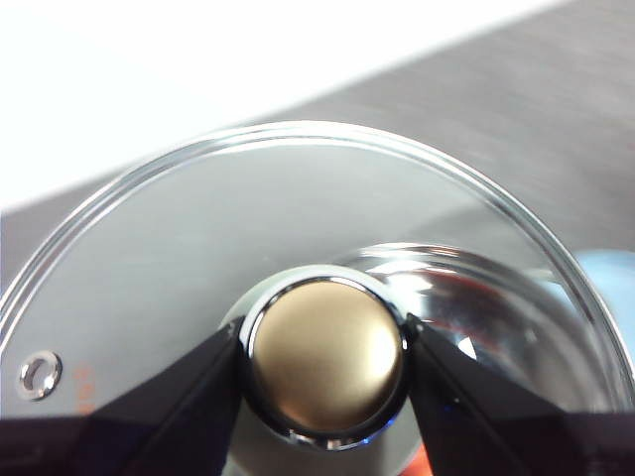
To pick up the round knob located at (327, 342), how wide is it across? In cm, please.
4
